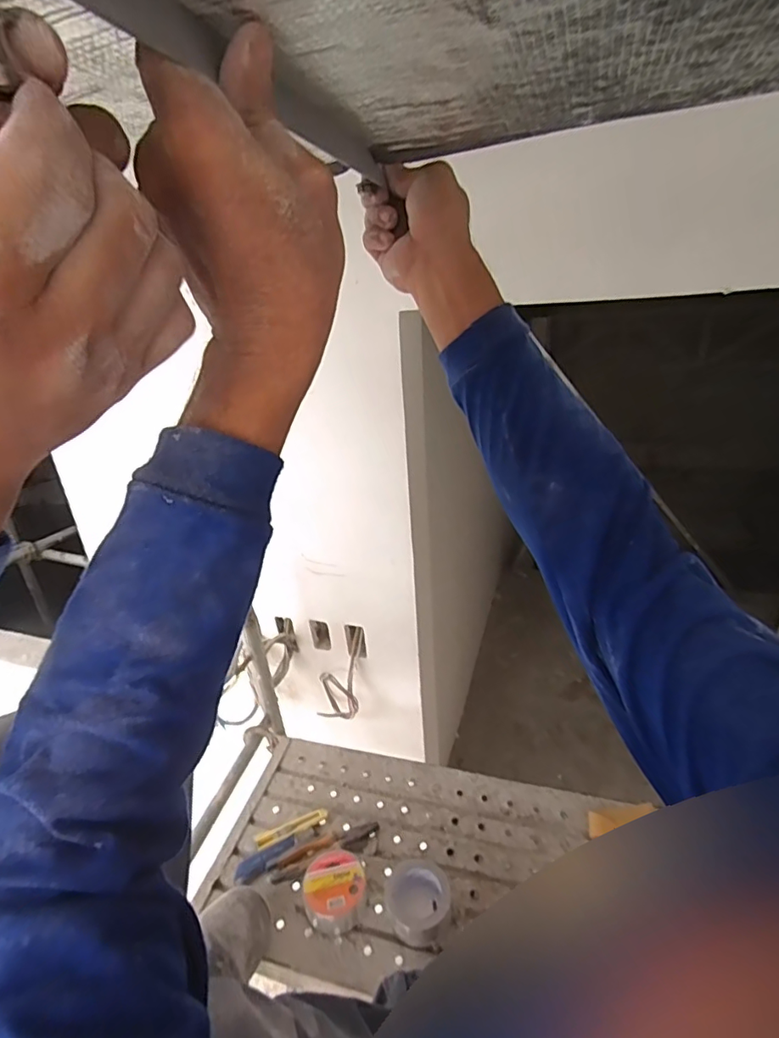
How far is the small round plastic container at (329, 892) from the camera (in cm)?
85.1
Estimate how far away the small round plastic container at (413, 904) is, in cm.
83.3
